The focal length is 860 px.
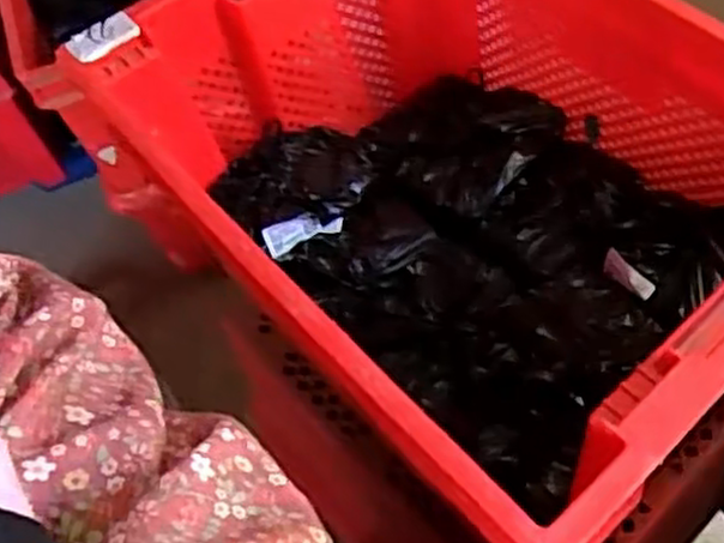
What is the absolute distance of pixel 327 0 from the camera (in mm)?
876

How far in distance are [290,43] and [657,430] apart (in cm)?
55.5

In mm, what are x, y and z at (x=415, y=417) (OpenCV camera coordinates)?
(35, 89, 548)

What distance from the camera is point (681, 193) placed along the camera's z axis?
33.17 inches

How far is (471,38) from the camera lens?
0.979 metres

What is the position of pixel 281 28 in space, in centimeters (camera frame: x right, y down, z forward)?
(-7.9, -24.5, 86.5)

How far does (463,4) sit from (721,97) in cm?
34.2

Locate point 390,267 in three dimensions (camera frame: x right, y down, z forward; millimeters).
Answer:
(31, -6, 866)

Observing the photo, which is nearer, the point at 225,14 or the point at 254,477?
the point at 254,477

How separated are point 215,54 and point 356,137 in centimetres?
20.9

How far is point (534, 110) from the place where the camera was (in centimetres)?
93.5

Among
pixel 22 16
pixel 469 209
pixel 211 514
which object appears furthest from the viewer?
pixel 22 16

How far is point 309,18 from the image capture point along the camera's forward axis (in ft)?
2.859

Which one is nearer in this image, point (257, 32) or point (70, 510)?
point (70, 510)

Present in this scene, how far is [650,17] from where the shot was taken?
73.2 cm

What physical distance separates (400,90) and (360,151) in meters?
0.140

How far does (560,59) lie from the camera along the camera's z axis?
886 millimetres

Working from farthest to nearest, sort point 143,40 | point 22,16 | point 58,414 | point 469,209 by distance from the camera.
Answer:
point 22,16, point 469,209, point 143,40, point 58,414

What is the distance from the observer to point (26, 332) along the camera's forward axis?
1.208ft

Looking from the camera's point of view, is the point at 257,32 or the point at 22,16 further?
the point at 22,16

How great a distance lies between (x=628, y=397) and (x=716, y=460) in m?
0.334

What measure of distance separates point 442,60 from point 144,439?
29.61 inches

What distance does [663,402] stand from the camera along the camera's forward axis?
0.524 m
